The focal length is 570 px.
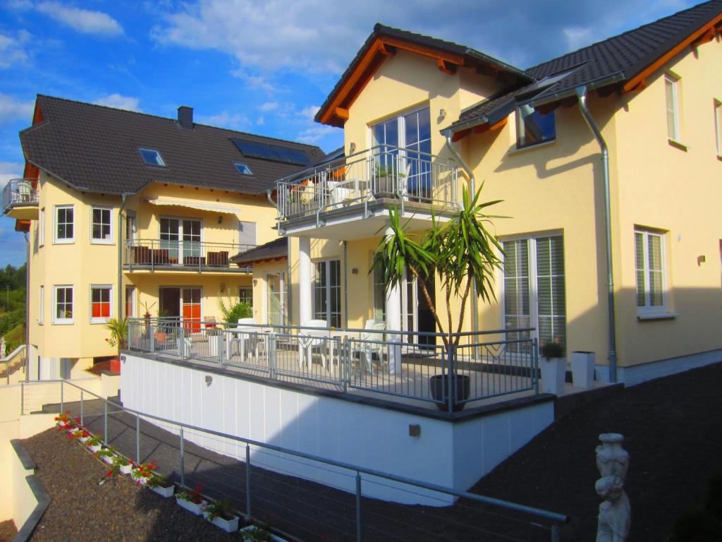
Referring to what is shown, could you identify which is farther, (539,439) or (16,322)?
(16,322)

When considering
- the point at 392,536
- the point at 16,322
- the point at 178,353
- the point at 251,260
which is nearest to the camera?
the point at 392,536

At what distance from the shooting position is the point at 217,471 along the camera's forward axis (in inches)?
395

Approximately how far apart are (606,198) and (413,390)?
185 inches

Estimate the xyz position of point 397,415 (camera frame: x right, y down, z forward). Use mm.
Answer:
(480, 1908, 7566)

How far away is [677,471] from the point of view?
6258 millimetres

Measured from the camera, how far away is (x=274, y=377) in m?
10.3

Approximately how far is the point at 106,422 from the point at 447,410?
8.46 meters

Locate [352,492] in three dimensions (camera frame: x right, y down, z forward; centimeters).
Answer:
(-12, 318, 820)

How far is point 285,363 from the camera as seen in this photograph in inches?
422

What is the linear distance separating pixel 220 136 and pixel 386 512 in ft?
92.0

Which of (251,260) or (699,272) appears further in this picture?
(251,260)

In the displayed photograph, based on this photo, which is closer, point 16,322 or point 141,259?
point 141,259

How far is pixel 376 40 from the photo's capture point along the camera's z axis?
558 inches

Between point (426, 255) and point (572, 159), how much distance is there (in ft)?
13.8

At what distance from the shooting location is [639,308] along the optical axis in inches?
405

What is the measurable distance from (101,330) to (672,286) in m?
21.0

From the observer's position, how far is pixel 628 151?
9.97 metres

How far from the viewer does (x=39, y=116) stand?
88.8 ft

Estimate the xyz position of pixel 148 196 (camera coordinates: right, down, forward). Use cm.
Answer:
(-938, -328, 2523)

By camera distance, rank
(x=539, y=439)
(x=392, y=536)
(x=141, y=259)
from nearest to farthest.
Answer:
(x=392, y=536) → (x=539, y=439) → (x=141, y=259)

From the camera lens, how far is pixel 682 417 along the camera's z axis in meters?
7.86

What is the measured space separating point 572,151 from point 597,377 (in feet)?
13.2
